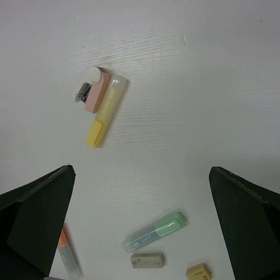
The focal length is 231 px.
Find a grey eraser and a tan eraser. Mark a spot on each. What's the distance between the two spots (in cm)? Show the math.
Grey eraser: pixel (147, 260), depth ≈ 36.9 cm
Tan eraser: pixel (198, 271), depth ≈ 34.5 cm
Gap in the image plane ≈ 7.6 cm
Depth gap = 36.9 - 34.5 = 2.4 cm
Total distance = sqrt(gap in the image plane^2 + depth gap^2) = sqrt(7.6^2 + 2.4^2) = 8.0 cm
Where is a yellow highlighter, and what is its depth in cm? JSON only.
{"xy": [106, 118], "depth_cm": 34.4}
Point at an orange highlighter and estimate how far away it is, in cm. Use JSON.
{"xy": [68, 252], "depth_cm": 42.4}
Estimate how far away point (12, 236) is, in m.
0.080
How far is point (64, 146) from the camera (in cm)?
39.3
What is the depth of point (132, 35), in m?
0.319
